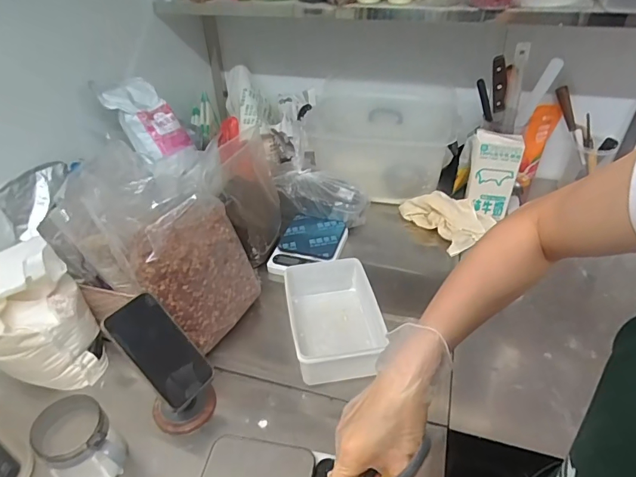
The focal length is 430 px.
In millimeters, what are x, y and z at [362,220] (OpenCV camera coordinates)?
(103, -42, 990)

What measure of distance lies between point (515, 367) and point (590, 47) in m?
0.723

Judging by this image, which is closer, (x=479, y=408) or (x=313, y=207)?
(x=479, y=408)

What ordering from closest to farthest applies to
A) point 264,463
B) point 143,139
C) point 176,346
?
point 264,463, point 176,346, point 143,139

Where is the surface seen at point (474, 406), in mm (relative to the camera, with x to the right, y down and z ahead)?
(249, 268, 680)

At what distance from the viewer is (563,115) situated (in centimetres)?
105.6

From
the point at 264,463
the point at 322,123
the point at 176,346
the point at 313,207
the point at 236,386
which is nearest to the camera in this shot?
the point at 264,463

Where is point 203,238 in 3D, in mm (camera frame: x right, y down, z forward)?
(-190, 0, 707)

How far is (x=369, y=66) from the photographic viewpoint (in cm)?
101.6

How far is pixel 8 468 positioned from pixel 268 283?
50.3cm

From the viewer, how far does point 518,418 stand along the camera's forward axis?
26.37 inches

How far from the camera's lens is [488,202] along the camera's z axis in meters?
0.992

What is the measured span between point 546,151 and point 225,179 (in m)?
0.835

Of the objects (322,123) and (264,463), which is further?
(322,123)

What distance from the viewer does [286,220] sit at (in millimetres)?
1054

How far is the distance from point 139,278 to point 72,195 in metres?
0.155

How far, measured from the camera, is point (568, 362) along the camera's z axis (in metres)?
0.709

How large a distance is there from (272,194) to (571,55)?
72.9 cm

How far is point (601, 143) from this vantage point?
40.04 inches

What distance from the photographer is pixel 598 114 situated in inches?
39.80

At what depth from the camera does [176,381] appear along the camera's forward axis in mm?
597

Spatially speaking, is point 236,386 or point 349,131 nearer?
point 236,386

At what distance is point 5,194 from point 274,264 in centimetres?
47.9
